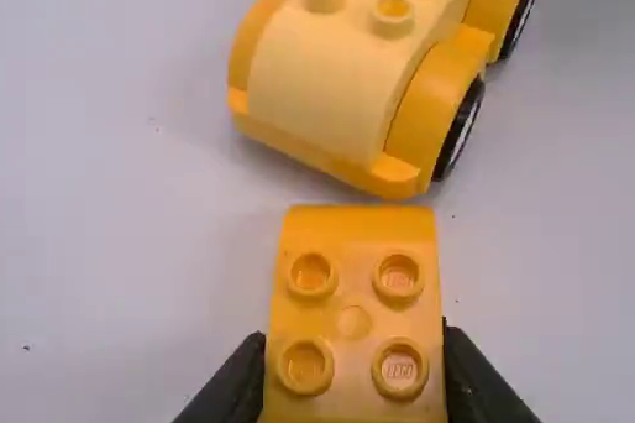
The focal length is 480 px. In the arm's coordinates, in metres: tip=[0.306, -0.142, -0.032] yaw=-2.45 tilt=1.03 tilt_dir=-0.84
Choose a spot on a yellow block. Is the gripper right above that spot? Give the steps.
Yellow block: at (355, 350)
Where the gripper would land: (355, 356)
Offset right in the picture ≈ 0.001 m
Offset up in the picture ≈ -0.002 m
Picture right, in the arm's axes = (cos(yaw), sin(yaw)) = (cos(-2.45), sin(-2.45)) = (-0.770, -0.638)
Picture up, in the arm's axes = (-sin(yaw), cos(yaw)) = (0.638, -0.770)
Move = offset right · picture right + offset up · picture up = 0.001 · (-0.770, -0.638) + (-0.002) · (0.638, -0.770) = (-0.002, 0.001) m
Goal = tip + move = (0.306, -0.142) + (-0.002, 0.001) = (0.304, -0.141) m
Distance to move = √((-0.002)² + 0.001²) = 0.002 m
Lined up (within 0.02 m)? 0.002 < 0.02, so yes
